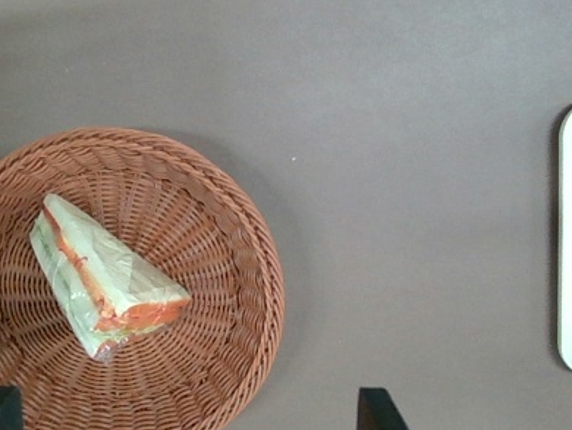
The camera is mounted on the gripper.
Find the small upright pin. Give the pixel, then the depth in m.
I don't see any small upright pin in this image.
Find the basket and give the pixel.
(x=204, y=369)
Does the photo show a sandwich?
yes
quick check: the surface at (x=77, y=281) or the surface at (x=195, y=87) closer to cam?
The nearer one is the surface at (x=77, y=281).
